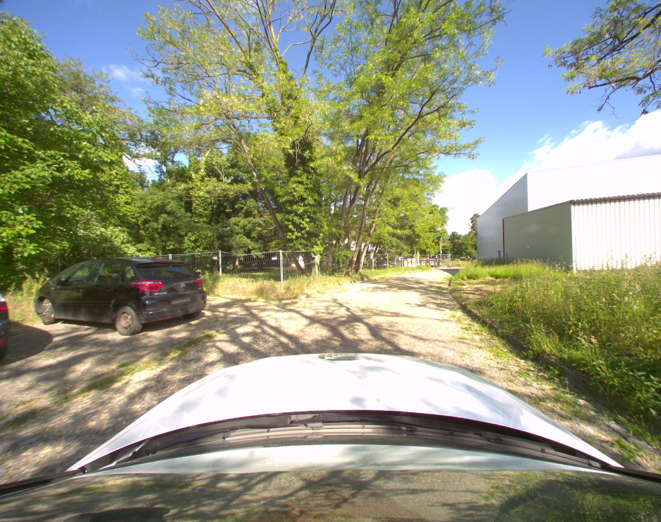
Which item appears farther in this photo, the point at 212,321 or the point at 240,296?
the point at 240,296

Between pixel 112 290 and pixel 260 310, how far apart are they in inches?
146

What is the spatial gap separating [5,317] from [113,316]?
1865 millimetres

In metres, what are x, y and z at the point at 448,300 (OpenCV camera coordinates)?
(4.39, 1.54, 9.54)

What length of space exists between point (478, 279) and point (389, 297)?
27.7 feet

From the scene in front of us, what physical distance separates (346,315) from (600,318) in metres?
4.93

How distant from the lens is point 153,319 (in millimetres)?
5283

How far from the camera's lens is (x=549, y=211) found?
54.6 feet

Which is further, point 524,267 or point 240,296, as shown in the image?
point 524,267

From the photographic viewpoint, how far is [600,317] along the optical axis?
12.8 ft

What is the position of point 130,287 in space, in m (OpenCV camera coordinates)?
(-4.15, 0.55, 5.01)

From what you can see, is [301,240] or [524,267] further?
[524,267]

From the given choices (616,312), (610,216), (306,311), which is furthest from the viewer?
(610,216)

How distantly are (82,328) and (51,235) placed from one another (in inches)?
316

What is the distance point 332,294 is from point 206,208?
79.0 ft

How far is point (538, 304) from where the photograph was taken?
5.06m

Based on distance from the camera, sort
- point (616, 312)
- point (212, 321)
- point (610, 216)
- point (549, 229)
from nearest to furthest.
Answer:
point (616, 312) → point (212, 321) → point (610, 216) → point (549, 229)

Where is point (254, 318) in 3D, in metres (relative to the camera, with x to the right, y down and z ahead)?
(-2.28, 1.65, 6.96)

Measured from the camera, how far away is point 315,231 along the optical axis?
525 inches

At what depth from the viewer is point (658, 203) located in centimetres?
1261

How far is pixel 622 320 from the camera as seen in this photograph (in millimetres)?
3364

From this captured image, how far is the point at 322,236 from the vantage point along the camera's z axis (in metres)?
13.8

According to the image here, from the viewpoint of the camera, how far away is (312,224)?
1338cm
